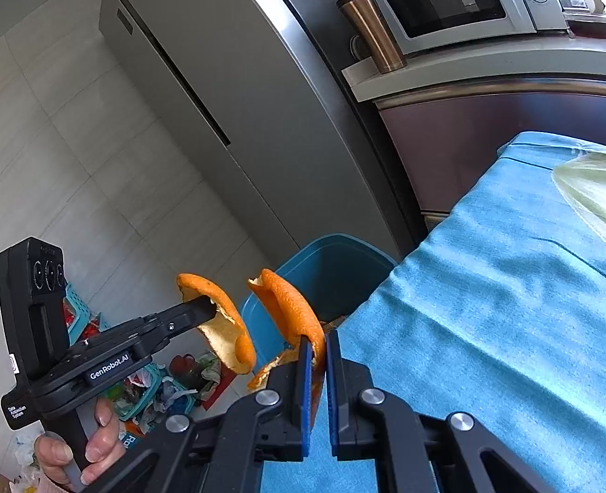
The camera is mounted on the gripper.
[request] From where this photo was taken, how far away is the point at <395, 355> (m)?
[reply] Approx. 0.164 meters
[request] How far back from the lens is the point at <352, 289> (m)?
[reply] Approx. 0.441 meters
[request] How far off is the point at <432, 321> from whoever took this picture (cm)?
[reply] Approx. 16.4 centimeters
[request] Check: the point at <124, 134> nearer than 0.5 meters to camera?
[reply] No
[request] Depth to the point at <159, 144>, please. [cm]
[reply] Approx. 120.4 centimeters
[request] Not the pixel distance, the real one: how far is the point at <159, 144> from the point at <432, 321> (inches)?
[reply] Approx. 55.4 inches
